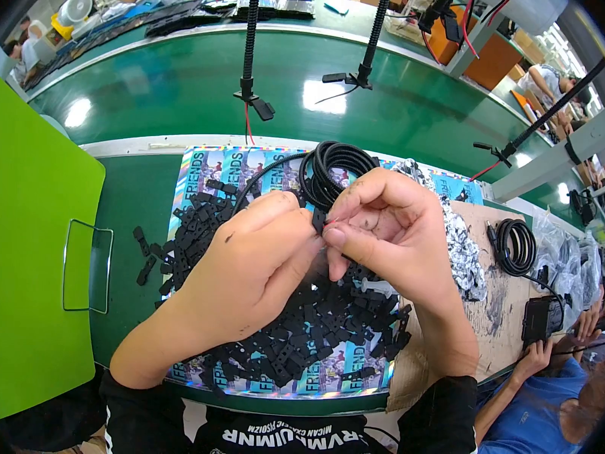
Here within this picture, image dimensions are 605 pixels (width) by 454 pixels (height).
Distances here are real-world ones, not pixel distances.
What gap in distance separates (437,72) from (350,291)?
2.478ft

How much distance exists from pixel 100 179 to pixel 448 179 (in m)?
0.656

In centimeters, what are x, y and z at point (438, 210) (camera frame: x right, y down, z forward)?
(9.2, -1.1, 13.8)

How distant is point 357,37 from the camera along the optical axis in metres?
0.485

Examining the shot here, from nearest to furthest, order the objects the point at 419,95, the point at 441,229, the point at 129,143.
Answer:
1. the point at 441,229
2. the point at 129,143
3. the point at 419,95

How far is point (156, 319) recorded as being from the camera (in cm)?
16.6

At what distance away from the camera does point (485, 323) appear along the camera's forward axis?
311mm

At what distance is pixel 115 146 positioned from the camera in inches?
13.04

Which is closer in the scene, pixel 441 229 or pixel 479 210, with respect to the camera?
pixel 441 229

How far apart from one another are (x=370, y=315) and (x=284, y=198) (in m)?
0.240

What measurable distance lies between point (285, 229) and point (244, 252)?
0.027 meters

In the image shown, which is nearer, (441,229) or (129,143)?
(441,229)

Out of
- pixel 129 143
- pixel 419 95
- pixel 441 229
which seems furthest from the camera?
pixel 419 95

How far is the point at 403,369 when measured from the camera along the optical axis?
0.291 meters

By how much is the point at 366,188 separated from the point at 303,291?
0.203 m

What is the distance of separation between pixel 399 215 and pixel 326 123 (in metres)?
1.878

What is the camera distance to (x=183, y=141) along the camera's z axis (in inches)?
13.81

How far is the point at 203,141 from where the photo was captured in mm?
354

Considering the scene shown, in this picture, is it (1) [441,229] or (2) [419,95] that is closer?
(1) [441,229]

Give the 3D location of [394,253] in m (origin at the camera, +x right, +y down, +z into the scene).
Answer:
(0.057, 0.016, 0.137)

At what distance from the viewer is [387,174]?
137mm

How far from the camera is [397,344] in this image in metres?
0.300

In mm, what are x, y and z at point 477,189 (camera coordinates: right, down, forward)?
(373, -83, 389)
